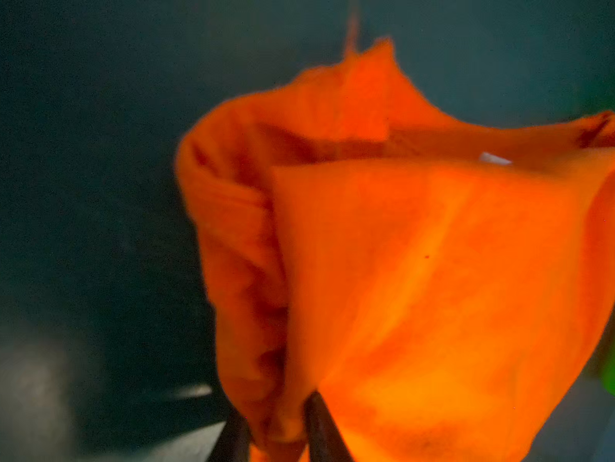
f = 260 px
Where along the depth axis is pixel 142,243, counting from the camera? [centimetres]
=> approx. 7.1 centimetres
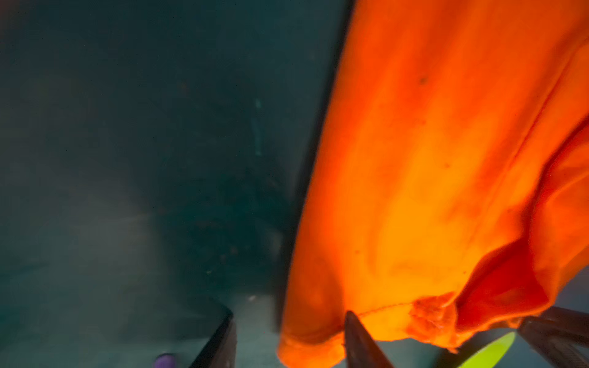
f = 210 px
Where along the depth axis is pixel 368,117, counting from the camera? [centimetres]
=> approx. 7.3 centimetres
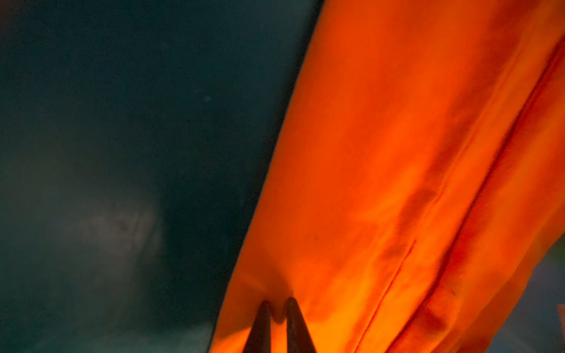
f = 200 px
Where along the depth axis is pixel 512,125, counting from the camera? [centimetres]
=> approx. 10.2 centimetres
